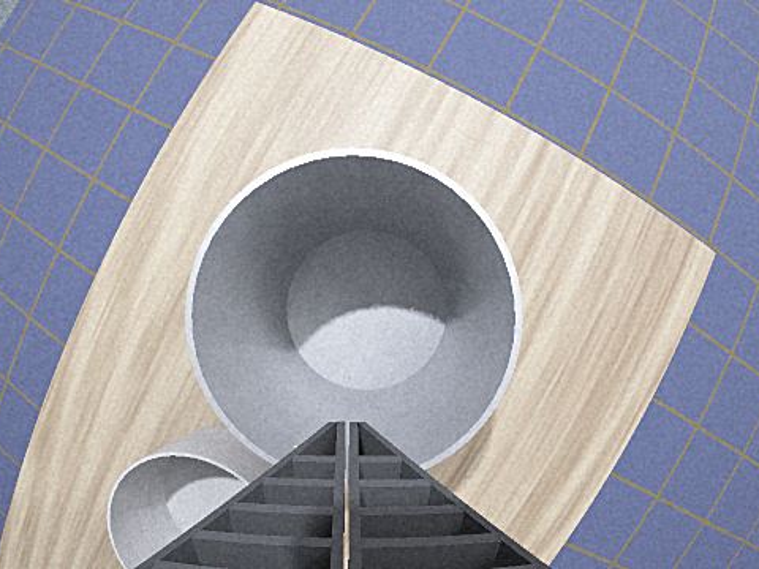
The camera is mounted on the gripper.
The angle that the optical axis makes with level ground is 88 deg.
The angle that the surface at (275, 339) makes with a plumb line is 7 deg.
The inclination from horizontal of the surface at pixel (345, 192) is 87 deg.
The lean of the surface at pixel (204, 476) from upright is 90 deg.
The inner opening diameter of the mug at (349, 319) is 85 millimeters.
